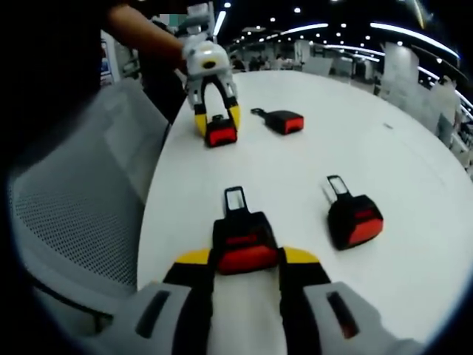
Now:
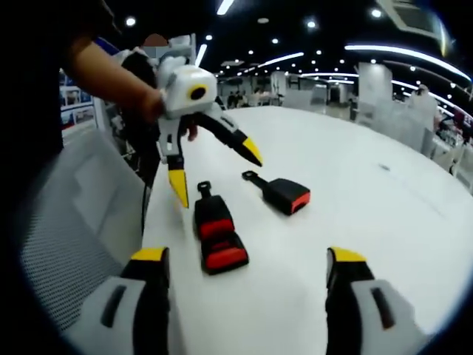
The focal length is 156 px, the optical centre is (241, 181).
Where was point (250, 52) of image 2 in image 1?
[272, 19]
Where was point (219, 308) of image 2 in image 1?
[212, 189]
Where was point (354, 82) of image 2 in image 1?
[380, 60]
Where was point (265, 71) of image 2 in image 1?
[289, 39]
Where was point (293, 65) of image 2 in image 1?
[318, 35]
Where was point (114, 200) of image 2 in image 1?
[140, 126]
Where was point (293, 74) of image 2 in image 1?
[317, 44]
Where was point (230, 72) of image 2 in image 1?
[251, 37]
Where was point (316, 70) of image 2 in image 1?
[341, 43]
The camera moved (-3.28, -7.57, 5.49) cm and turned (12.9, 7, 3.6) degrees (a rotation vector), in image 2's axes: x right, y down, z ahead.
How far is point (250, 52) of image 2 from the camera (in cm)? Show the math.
Match in image 1: (272, 19)
Lens distortion: too large to triangulate
Depth ≈ 405.3 cm
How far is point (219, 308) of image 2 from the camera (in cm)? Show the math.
Match in image 1: (212, 189)
Lens distortion: too large to triangulate
Depth ≈ 12.1 cm
